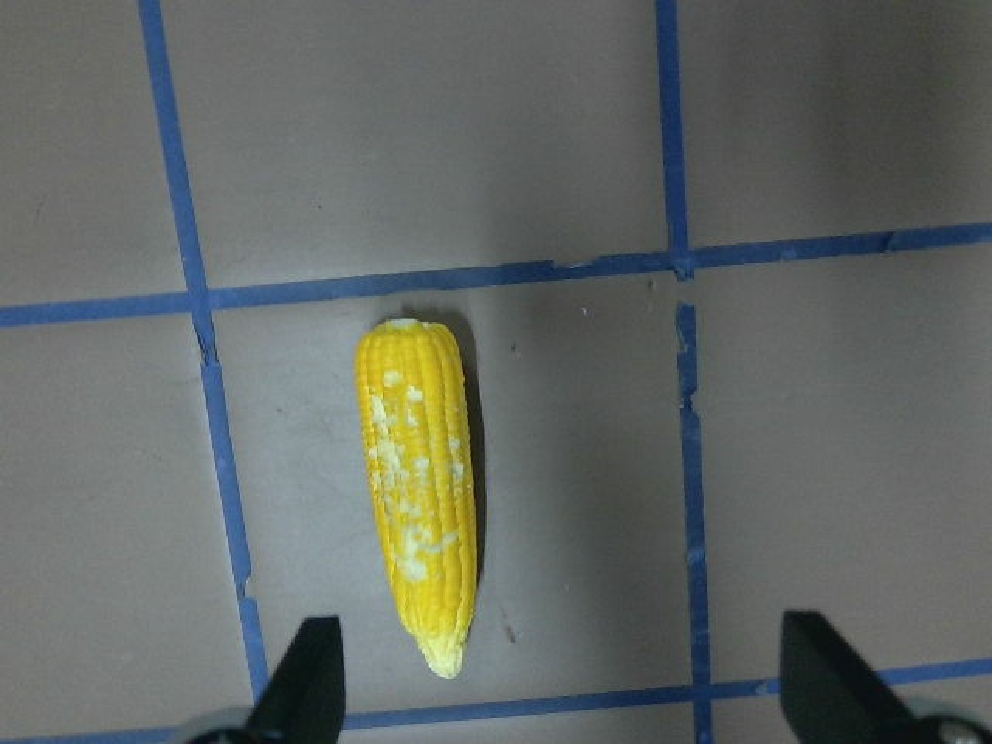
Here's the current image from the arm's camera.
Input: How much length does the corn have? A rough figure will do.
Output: It's 17 cm long.
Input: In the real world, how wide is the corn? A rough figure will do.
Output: Just about 5 cm.
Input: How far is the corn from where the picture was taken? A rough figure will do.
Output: 31 cm, roughly.
